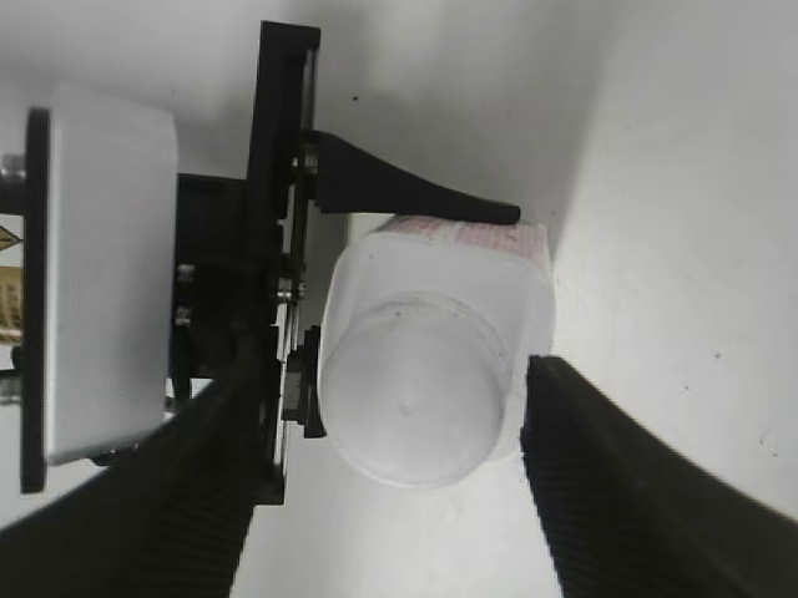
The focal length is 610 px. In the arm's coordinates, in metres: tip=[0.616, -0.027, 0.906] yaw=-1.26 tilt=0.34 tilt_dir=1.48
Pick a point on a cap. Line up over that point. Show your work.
Cap: pixel (418, 388)
Going straight down, the gripper lands at: (396, 403)
Offset right in the image ≈ 0.004 m
Offset up in the image ≈ 0.004 m
Image right, in the arm's axes = (cos(yaw), sin(yaw)) = (cos(-1.26), sin(-1.26)) = (0.306, -0.952)
Image up, in the arm's axes = (-sin(yaw), cos(yaw)) = (0.952, 0.306)
Move = offset right × image right + offset up × image up = 0.004 × (0.306, -0.952) + 0.004 × (0.952, 0.306) = (0.005, -0.003) m
Target = tip + move = (0.616, -0.027) + (0.005, -0.003) = (0.621, -0.030) m
Distance to move = √(0.005² + (-0.003)²) = 0.006 m
Lined up already (within 0.02 m)? 0.006 < 0.02, so yes
